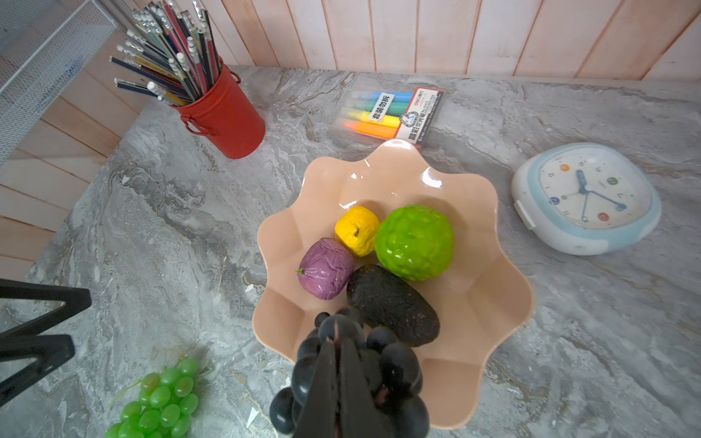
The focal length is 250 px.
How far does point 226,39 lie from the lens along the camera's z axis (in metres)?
0.515

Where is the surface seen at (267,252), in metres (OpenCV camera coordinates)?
(-0.073, 0.040, 0.272)

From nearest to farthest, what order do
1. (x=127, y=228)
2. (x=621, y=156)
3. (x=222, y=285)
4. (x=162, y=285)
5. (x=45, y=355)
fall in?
(x=45, y=355) < (x=621, y=156) < (x=222, y=285) < (x=162, y=285) < (x=127, y=228)

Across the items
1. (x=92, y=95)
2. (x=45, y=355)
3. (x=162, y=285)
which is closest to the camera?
(x=45, y=355)

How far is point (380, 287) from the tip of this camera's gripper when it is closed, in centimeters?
14.1

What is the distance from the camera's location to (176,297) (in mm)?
356

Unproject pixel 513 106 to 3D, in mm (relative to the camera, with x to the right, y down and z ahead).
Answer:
(234, -131, 319)

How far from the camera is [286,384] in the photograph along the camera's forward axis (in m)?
0.273

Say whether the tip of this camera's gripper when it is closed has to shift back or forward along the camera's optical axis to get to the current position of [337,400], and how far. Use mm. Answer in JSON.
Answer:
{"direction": "back", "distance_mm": 27}

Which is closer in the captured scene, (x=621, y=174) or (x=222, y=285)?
(x=621, y=174)

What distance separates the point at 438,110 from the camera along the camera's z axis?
1.142 ft

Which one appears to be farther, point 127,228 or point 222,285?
point 127,228

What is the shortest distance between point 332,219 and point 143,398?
27.6 centimetres

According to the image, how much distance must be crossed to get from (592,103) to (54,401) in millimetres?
804

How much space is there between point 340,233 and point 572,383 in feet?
0.775

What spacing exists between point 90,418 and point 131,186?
352mm

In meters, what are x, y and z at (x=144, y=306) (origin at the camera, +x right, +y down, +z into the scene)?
(-0.281, 0.130, 0.366)

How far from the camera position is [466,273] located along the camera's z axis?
23.6cm

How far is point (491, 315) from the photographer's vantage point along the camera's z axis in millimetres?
202

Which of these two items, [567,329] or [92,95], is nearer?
[567,329]

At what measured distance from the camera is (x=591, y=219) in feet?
0.732

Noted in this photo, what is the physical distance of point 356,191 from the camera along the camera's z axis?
0.301 m

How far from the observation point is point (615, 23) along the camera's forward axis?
10.91 inches

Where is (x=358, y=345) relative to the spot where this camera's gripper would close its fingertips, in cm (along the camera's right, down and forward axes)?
(1.1, -0.1, 0.4)

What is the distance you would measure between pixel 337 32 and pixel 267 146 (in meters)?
0.214

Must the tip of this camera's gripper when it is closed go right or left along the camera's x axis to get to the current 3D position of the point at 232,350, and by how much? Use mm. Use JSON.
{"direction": "left", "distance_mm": 124}

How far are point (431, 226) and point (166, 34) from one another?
371 millimetres
